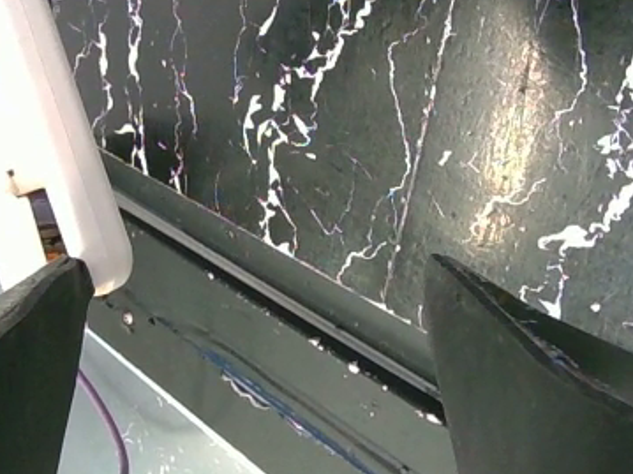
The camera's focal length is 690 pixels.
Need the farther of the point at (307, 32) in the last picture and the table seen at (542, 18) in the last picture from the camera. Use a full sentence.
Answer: From the camera's viewpoint, the farther of the point at (307, 32) in the last picture and the table seen at (542, 18) in the last picture is the point at (307, 32) in the last picture.
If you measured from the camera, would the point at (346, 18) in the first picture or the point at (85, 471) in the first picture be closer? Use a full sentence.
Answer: Comparing how far the point at (346, 18) in the first picture and the point at (85, 471) in the first picture are from the camera, the nearer is the point at (346, 18) in the first picture.
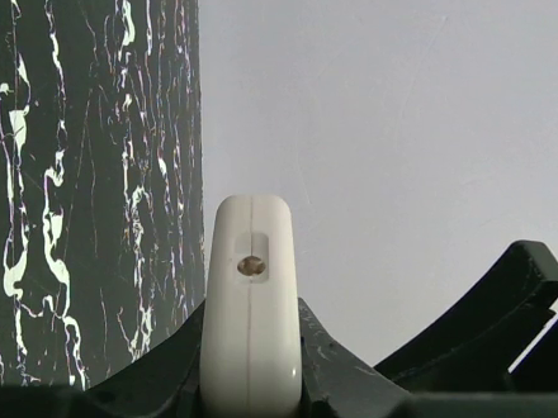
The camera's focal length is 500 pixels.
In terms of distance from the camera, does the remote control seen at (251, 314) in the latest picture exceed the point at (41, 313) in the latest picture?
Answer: No.
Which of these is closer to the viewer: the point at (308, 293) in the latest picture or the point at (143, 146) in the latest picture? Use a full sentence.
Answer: Out of the point at (308, 293) in the latest picture and the point at (143, 146) in the latest picture, closest to the camera is the point at (143, 146) in the latest picture.
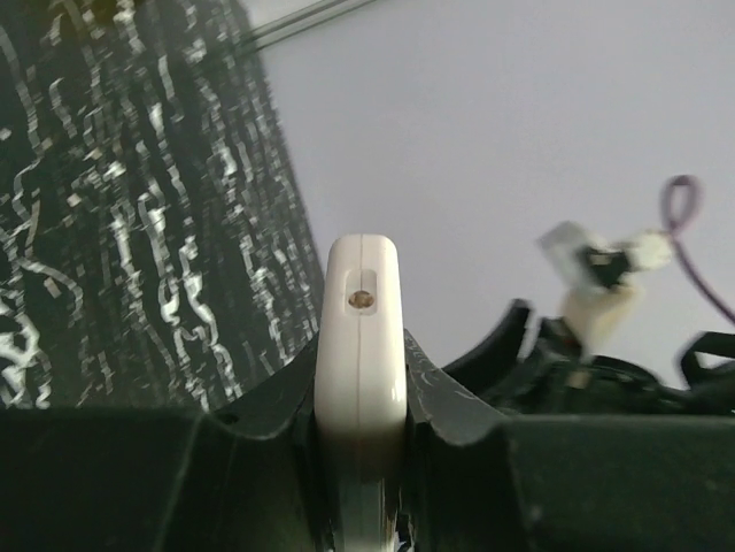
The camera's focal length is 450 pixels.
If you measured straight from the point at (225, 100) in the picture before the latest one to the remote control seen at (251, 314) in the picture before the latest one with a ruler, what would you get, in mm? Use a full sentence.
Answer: Measured in 3D, the distance from the point at (225, 100) in the picture before the latest one to the remote control seen at (251, 314) in the picture before the latest one is 664 millimetres.
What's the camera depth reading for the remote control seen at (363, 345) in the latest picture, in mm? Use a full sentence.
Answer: The remote control seen at (363, 345) in the latest picture sits 89 millimetres from the camera.
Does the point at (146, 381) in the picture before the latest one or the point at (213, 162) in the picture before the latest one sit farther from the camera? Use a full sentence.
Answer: Between the point at (146, 381) in the picture before the latest one and the point at (213, 162) in the picture before the latest one, the object deeper in the scene is the point at (213, 162) in the picture before the latest one.
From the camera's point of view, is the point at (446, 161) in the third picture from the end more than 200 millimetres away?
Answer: Yes.
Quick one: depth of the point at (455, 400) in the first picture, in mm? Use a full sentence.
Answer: As far as I can tell, the point at (455, 400) in the first picture is 129 millimetres from the camera.
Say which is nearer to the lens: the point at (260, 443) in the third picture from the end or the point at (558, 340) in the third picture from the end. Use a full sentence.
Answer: Of the point at (260, 443) in the third picture from the end and the point at (558, 340) in the third picture from the end, the one in front from the camera's view is the point at (558, 340) in the third picture from the end.
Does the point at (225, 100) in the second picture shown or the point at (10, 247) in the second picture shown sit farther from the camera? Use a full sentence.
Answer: Of the point at (225, 100) in the second picture shown and the point at (10, 247) in the second picture shown, the one with the larger depth is the point at (225, 100) in the second picture shown.
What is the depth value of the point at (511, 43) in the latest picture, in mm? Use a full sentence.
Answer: Seen from the camera, the point at (511, 43) in the latest picture lies at a depth of 781 millimetres.
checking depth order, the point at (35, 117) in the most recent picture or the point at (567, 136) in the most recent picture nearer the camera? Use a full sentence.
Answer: Depth-wise, of the point at (35, 117) in the most recent picture and the point at (567, 136) in the most recent picture, the nearer is the point at (35, 117) in the most recent picture.
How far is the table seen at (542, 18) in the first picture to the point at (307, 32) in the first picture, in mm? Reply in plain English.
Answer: Straight-line distance, the table seen at (542, 18) in the first picture to the point at (307, 32) in the first picture: 116 millimetres.
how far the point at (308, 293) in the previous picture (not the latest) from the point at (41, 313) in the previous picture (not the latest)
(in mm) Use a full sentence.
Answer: In the real scene, the point at (308, 293) in the previous picture (not the latest) and the point at (41, 313) in the previous picture (not the latest) are separated by 518 millimetres, point to point.
